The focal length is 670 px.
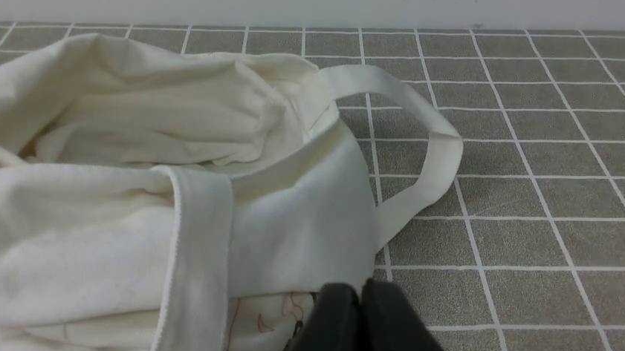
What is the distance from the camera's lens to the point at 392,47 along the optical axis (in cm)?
55.2

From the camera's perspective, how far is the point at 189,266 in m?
0.244

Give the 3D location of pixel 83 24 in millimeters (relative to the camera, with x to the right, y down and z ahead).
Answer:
(-193, -127, 569)

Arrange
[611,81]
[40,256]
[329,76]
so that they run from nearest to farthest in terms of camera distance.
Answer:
1. [40,256]
2. [329,76]
3. [611,81]

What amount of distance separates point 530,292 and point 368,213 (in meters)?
0.097

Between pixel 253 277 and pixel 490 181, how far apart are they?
20.2 centimetres

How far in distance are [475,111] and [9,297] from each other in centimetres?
34.1

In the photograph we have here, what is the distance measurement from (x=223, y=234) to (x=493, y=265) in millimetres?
172

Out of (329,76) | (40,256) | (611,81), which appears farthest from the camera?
(611,81)

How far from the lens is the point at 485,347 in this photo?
0.321 metres

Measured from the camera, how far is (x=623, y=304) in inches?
13.65

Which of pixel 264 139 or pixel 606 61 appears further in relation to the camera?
pixel 606 61

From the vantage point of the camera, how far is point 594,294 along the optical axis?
351mm

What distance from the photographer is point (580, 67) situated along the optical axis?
1.780ft

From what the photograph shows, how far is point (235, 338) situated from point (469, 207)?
0.178 m

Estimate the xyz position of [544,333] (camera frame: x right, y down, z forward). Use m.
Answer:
(0.113, 0.077, 0.330)

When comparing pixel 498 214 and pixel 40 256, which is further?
pixel 498 214

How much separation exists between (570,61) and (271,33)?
24.8cm

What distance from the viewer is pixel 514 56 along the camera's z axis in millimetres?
553

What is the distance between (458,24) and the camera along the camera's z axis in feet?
1.921

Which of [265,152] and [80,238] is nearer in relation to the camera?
[80,238]

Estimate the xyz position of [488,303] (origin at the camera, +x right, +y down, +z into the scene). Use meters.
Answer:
(0.089, 0.065, 0.343)

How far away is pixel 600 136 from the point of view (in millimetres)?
466
